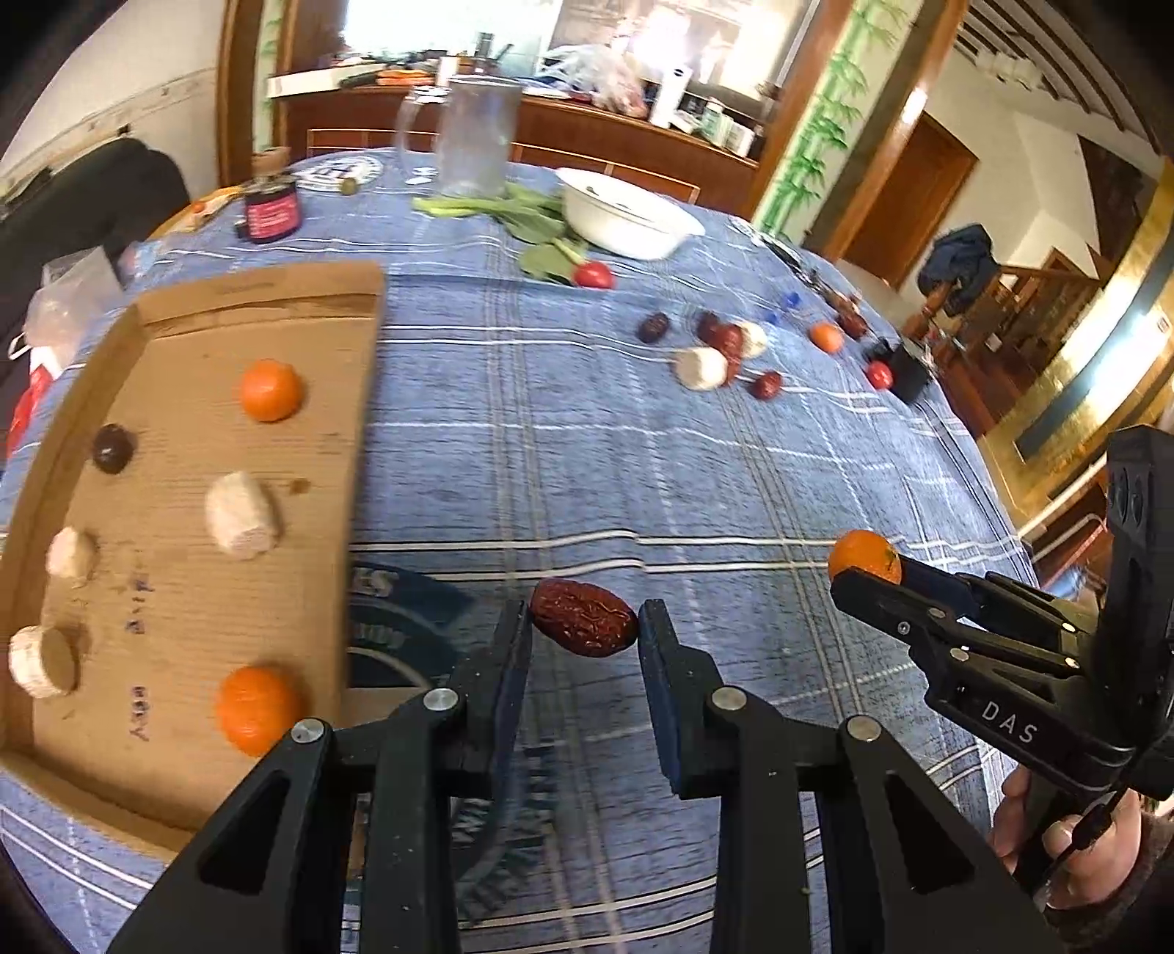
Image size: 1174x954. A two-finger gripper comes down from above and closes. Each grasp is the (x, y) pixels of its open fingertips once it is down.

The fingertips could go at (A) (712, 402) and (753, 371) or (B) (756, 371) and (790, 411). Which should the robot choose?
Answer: B

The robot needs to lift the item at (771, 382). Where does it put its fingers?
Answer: [[755, 374], [778, 409]]

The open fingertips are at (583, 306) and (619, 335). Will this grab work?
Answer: No

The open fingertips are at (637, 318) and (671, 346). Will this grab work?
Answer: Yes

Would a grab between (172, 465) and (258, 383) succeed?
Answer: No

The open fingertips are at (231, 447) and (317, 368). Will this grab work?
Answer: Yes

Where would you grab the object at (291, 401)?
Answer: [[227, 425], [320, 385]]

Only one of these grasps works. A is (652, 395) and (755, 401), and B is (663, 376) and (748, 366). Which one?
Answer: B

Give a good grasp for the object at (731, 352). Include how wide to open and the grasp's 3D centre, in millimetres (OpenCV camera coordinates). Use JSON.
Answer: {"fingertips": [[682, 346], [734, 393]], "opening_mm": 51, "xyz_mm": [84, -85, 292]}

